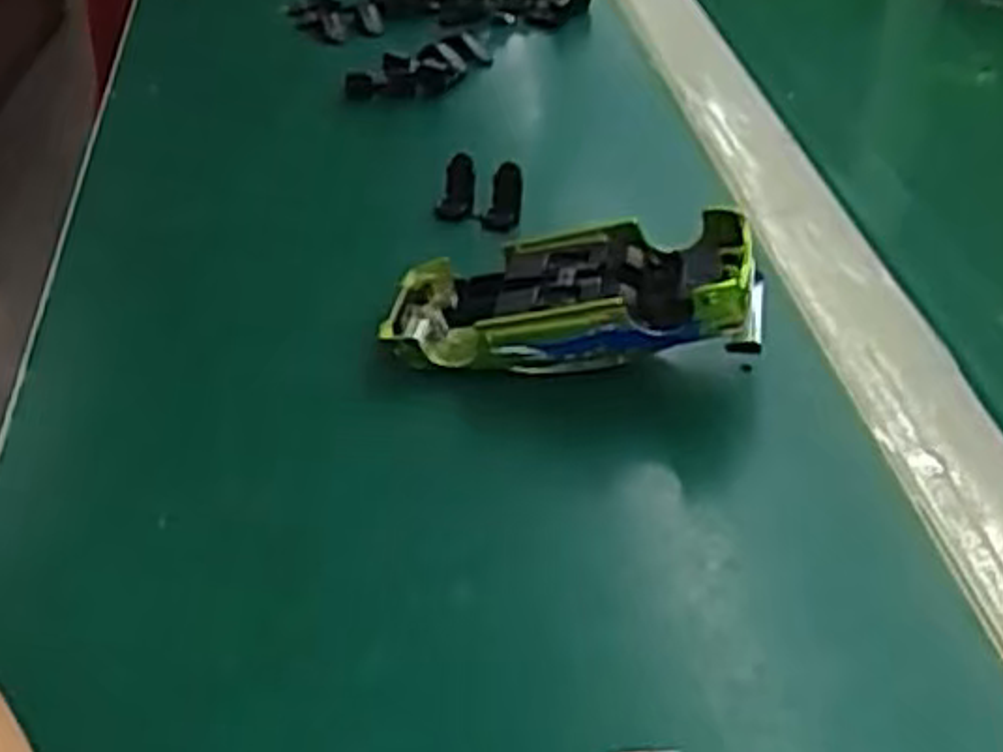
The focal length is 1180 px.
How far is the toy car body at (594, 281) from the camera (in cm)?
42.9
